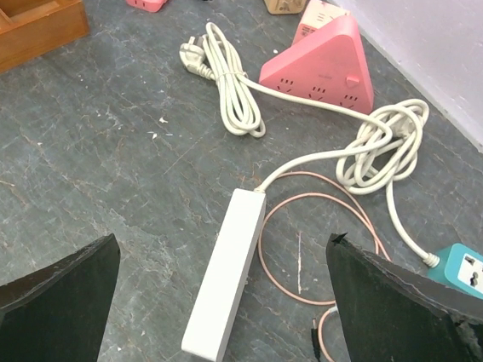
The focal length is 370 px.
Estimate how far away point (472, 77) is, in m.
0.488
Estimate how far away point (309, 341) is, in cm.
35.3
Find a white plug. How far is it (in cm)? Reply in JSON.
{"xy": [211, 318], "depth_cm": 30.2}
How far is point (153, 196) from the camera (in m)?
0.400
